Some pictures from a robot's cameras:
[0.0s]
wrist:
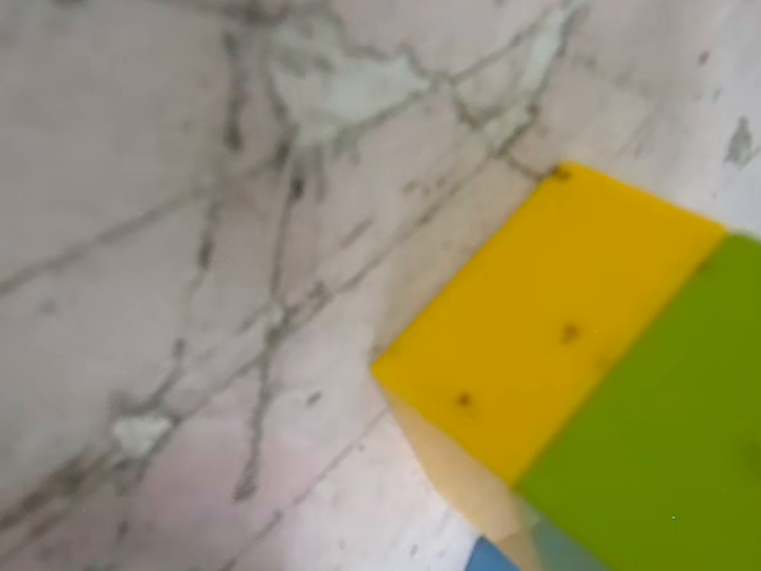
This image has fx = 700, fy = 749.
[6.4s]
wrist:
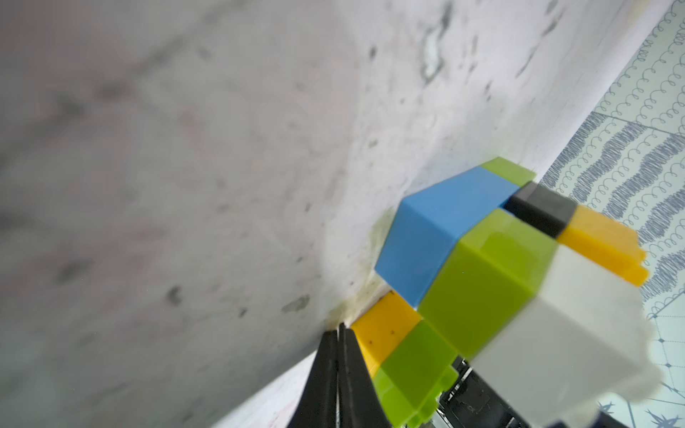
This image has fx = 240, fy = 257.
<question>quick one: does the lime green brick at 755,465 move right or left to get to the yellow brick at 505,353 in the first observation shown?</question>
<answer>left</answer>
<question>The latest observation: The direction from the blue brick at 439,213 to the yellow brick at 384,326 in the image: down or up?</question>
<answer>down</answer>
